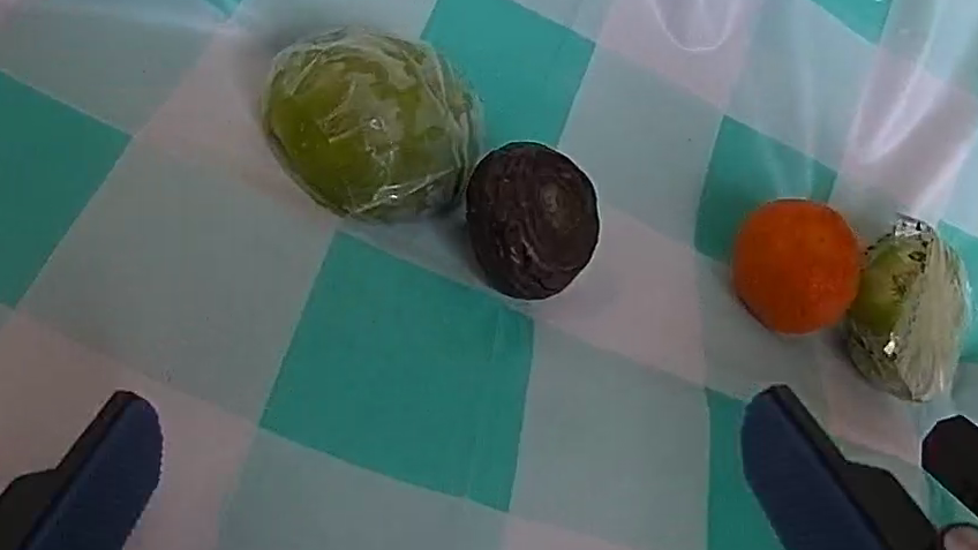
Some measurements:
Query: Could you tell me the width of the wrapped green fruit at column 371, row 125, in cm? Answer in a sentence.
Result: The width of the wrapped green fruit at column 371, row 125 is 5.6 cm.
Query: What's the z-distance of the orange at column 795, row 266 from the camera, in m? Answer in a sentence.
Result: In camera coordinates, the orange at column 795, row 266 has a depth of 0.204 m.
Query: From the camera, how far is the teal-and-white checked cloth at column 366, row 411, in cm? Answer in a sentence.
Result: The range from the camera to the teal-and-white checked cloth at column 366, row 411 is 14.8 cm.
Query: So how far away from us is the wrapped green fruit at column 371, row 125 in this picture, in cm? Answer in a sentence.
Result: From where the picture was taken, the wrapped green fruit at column 371, row 125 is about 17.0 cm away.
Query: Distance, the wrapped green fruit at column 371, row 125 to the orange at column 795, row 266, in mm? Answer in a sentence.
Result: Between the wrapped green fruit at column 371, row 125 and the orange at column 795, row 266, the distance is 136 mm.
